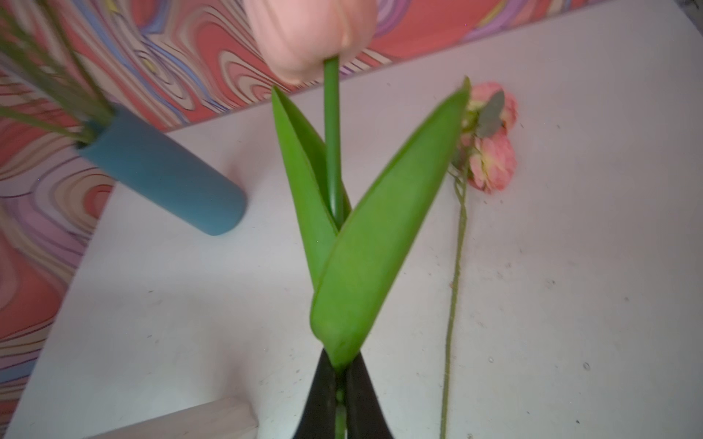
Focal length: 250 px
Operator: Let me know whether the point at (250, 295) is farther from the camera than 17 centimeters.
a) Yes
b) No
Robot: a) Yes
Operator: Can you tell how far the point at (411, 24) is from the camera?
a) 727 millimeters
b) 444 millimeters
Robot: b) 444 millimeters
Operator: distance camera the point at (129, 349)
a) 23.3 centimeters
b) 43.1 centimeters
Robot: b) 43.1 centimeters
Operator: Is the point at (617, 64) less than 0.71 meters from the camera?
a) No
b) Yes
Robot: b) Yes
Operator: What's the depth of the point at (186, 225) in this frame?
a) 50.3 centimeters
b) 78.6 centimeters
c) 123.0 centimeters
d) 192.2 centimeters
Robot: a) 50.3 centimeters
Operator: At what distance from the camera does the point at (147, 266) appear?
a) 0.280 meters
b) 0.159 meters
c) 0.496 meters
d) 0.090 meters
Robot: c) 0.496 meters
